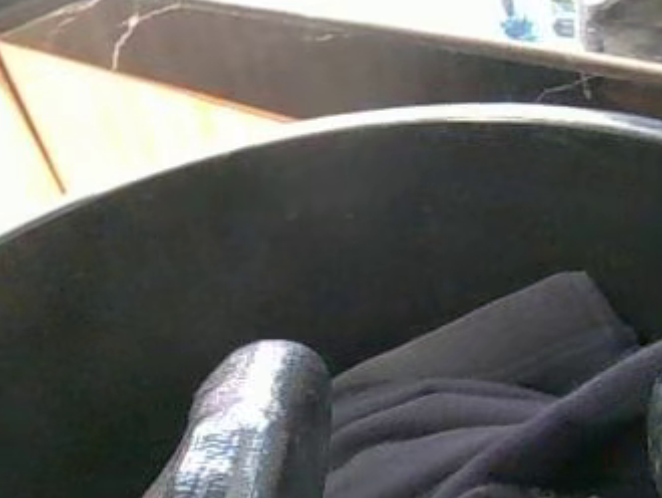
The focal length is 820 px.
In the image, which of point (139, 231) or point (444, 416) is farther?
point (139, 231)

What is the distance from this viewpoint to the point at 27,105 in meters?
1.124

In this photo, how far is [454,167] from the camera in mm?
256

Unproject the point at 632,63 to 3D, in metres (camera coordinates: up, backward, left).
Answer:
(0.100, -0.434, -0.163)

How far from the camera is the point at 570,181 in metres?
0.242

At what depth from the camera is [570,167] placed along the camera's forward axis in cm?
24.0

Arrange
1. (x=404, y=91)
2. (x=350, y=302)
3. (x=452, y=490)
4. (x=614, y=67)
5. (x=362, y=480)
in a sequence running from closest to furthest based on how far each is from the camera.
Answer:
(x=452, y=490) < (x=362, y=480) < (x=350, y=302) < (x=614, y=67) < (x=404, y=91)

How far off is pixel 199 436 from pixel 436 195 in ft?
0.657

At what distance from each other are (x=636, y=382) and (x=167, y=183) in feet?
0.593

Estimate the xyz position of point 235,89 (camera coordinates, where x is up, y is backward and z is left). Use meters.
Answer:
(0.142, -0.762, 0.083)

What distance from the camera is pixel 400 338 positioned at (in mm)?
299

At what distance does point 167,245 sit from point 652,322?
0.154 metres

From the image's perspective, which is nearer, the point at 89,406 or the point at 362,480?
the point at 362,480

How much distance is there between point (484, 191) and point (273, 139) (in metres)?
0.067

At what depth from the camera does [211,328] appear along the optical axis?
287mm

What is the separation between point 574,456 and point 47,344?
187mm

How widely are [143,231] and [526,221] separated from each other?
0.120 meters

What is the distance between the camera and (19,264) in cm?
24.8

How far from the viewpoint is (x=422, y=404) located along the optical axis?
0.200 metres

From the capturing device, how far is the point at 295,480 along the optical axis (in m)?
0.071

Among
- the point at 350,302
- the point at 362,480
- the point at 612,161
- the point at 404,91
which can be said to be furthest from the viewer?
the point at 404,91

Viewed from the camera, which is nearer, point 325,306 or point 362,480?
point 362,480

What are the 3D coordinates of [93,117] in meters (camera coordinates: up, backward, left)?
(0.153, -1.012, 0.276)
